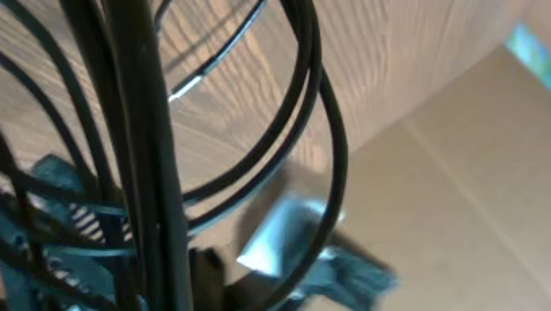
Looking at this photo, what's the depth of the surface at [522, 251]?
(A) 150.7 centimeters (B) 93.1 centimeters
B
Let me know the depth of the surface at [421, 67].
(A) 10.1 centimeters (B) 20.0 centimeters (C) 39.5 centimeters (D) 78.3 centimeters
D
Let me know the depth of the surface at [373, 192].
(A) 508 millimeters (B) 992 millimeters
B
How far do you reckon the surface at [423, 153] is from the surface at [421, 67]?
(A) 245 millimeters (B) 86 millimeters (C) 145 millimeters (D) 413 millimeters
A
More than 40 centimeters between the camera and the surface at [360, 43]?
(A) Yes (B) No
A
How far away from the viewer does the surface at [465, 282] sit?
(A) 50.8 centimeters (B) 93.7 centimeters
B
